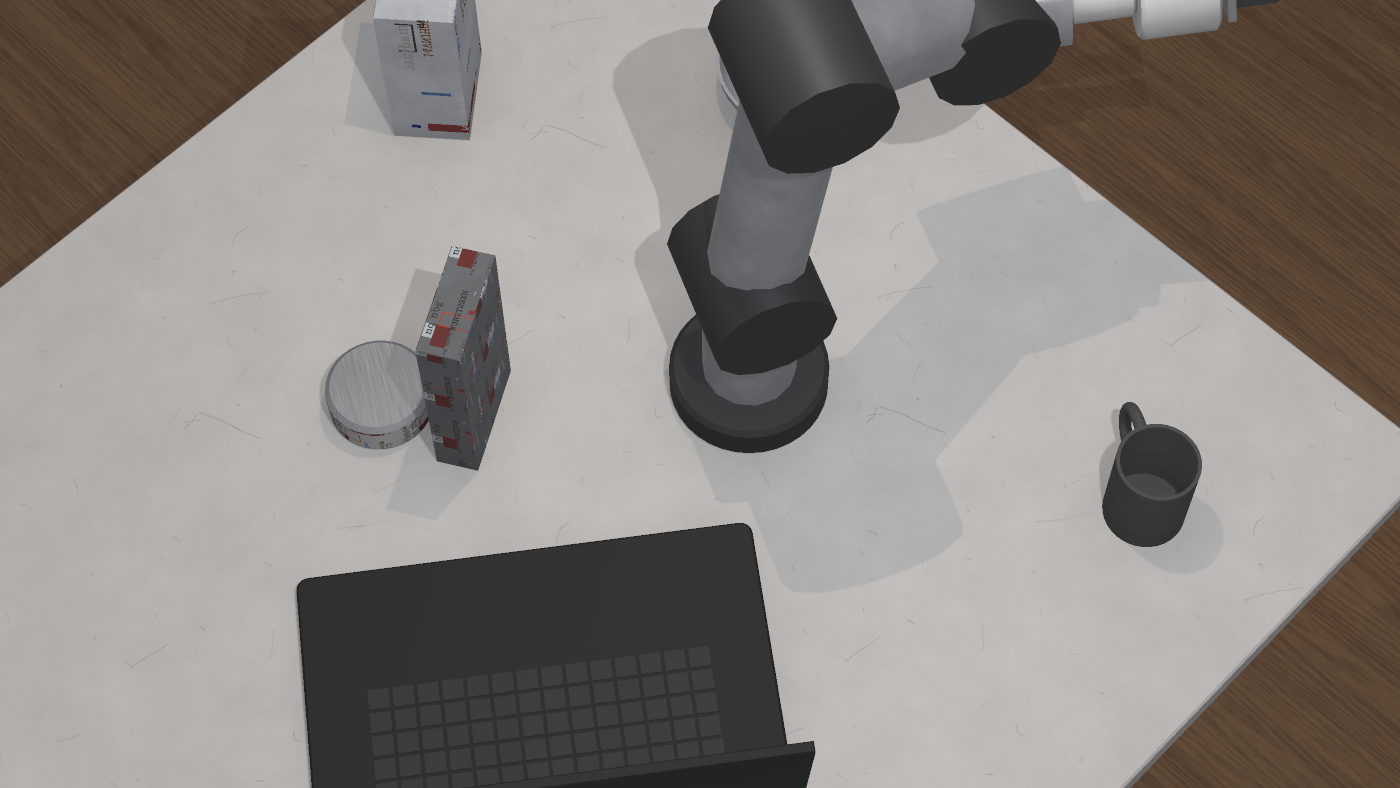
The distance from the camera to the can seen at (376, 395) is 7.2 feet.
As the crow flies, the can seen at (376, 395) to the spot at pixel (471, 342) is 0.5 feet.
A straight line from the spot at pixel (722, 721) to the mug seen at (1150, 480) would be 1.3 feet long.
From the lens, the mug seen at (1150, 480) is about 7.2 feet away.
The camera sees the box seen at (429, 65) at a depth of 7.4 feet.
